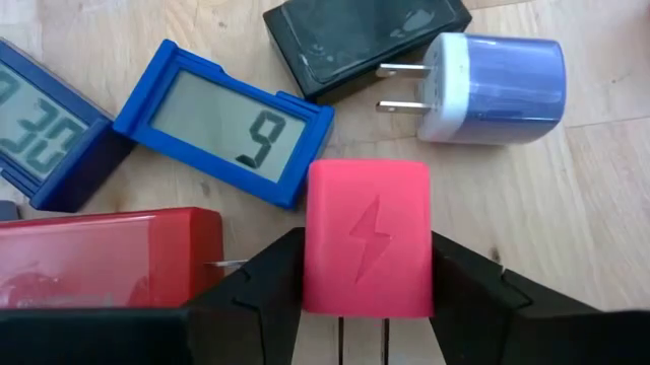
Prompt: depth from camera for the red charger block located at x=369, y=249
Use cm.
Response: About 8.0 cm from the camera.

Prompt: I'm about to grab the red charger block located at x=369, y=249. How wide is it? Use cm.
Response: Around 3.1 cm across.

